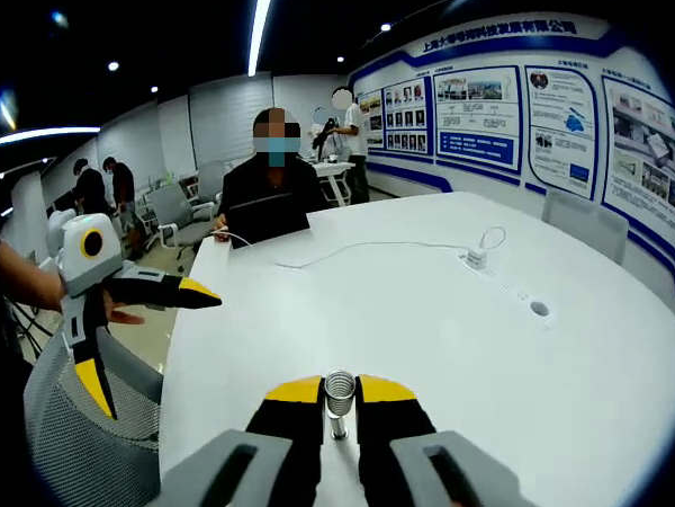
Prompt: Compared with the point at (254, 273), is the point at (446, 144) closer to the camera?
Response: no

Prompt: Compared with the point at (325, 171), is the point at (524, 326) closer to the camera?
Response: yes

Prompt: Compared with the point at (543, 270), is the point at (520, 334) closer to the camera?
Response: yes

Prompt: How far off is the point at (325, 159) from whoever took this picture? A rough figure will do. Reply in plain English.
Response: It's 262 cm away.

